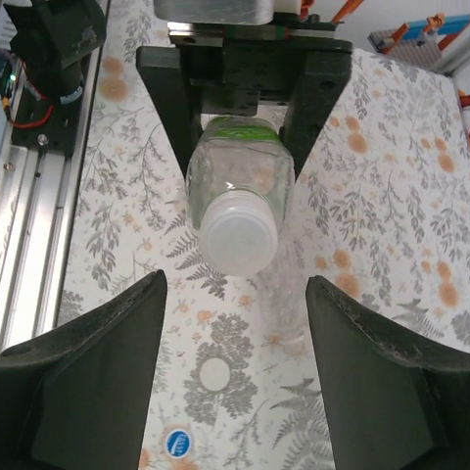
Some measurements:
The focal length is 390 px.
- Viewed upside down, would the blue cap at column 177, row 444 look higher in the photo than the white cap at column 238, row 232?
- yes
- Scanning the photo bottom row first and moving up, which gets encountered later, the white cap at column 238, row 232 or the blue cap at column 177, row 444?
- the white cap
